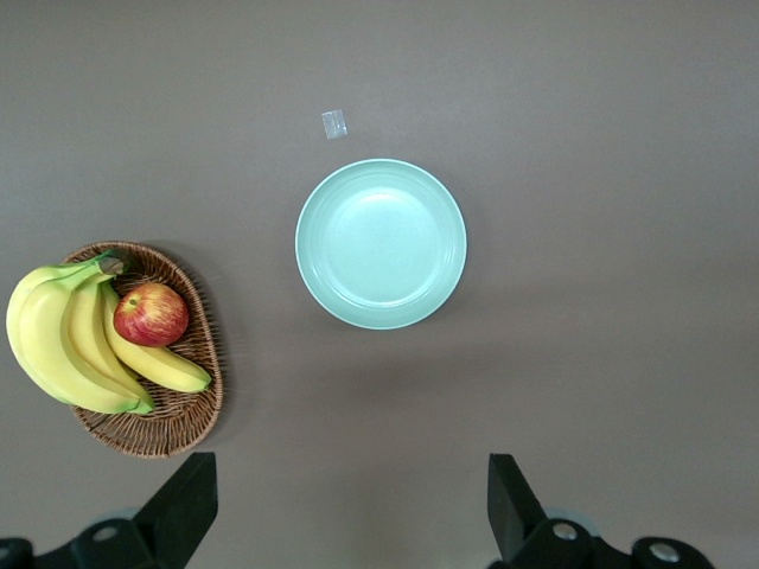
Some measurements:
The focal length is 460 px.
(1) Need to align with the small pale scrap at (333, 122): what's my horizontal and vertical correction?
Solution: I'd say 4.7 cm to the left and 22.2 cm up.
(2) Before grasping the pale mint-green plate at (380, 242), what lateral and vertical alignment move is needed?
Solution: You'd go 0.6 cm to the right and 8.4 cm up.
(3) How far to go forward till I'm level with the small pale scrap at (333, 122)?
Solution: 38.6 cm ahead.
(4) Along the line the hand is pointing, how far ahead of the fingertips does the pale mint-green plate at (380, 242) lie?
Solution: Around 39.2 cm forward.
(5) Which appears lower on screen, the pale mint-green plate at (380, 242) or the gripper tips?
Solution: The gripper tips are lower in the shot.
